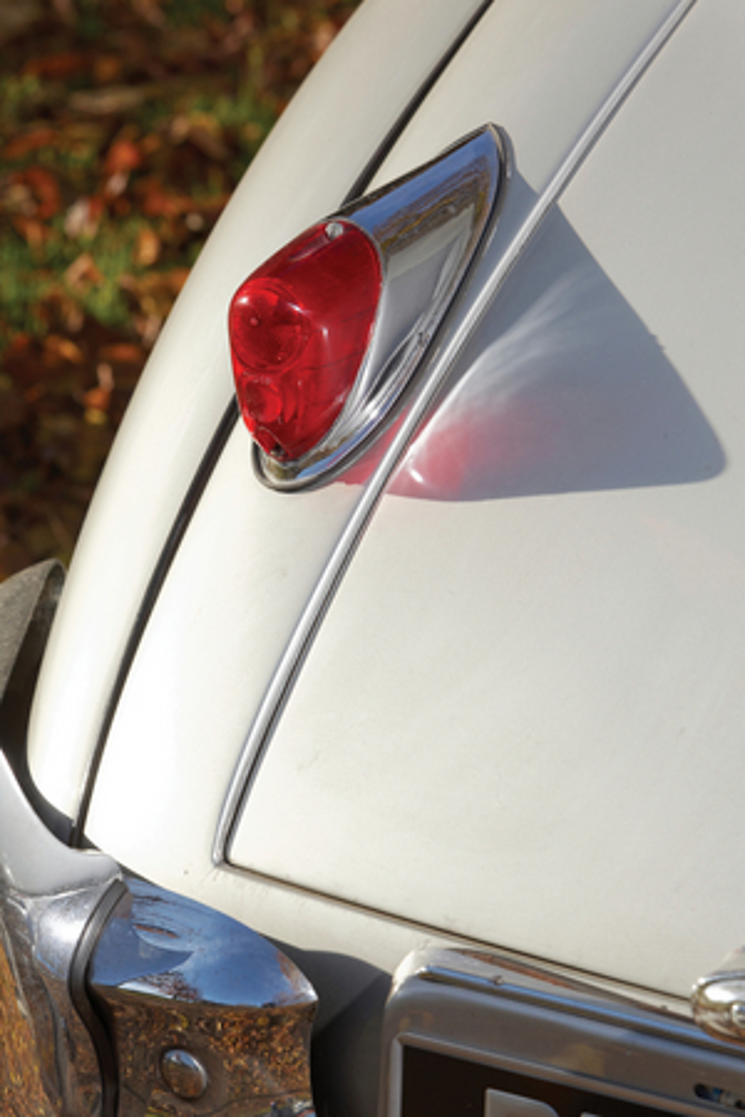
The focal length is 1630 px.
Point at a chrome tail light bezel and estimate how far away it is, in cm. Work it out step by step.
Position in the image: (410, 294)
Endpoints: (309, 487), (487, 125)
Apparent size = sqrt((487 - 309)**2 + (487 - 125)**2) = 403 px
Actual size ~ 16.8 cm
Distance from the camera = focal length * actual size / apparent size = 1630 * 16.8 / 403 = 68.0 cm
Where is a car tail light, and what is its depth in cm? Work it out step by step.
Position in the image: (356, 311)
Endpoints: (257, 470), (490, 125)
Apparent size = sqrt((490 - 257)**2 + (470 - 125)**2) = 416 px
Actual size ~ 17.3 cm
Distance from the camera = focal length * actual size / apparent size = 1630 * 17.3 / 416 = 67.8 cm
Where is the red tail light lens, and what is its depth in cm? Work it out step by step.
Position in the image: (304, 336)
Endpoints: (266, 453), (338, 222)
Apparent size = sqrt((338 - 266)**2 + (453 - 222)**2) = 242 px
Actual size ~ 10.1 cm
Distance from the camera = focal length * actual size / apparent size = 1630 * 10.1 / 242 = 68.0 cm
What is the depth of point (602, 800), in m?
0.623
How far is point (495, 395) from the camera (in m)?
0.664
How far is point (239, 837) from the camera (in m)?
0.669
